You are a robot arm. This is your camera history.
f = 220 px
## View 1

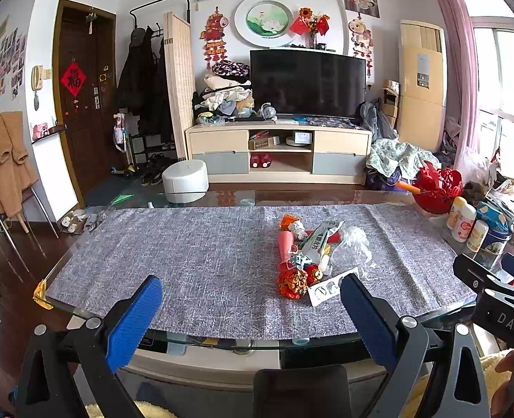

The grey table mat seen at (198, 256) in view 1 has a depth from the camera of 0.447 m.
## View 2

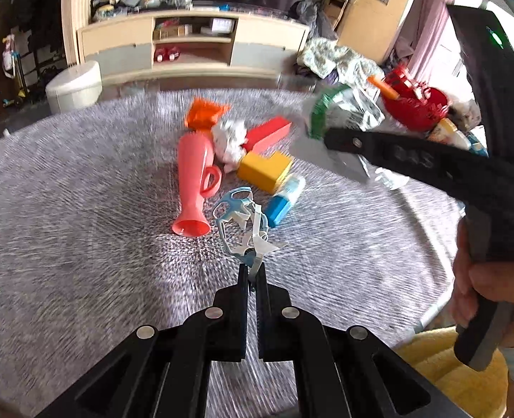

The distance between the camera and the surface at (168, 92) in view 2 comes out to 0.288 m.
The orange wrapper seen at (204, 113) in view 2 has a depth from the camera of 0.224 m.
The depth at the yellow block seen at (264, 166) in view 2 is 0.202 m.
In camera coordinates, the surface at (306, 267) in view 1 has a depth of 0.378 m.
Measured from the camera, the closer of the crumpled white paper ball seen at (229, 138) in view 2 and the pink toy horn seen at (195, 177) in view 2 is the pink toy horn.
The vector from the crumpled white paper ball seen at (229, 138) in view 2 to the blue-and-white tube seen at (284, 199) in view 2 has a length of 0.076 m.
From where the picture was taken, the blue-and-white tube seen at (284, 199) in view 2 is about 0.188 m away.
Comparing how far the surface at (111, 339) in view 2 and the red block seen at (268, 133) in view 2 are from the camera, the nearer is the surface at (111, 339) in view 2.
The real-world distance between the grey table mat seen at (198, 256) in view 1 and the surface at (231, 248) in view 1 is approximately 0.071 m.
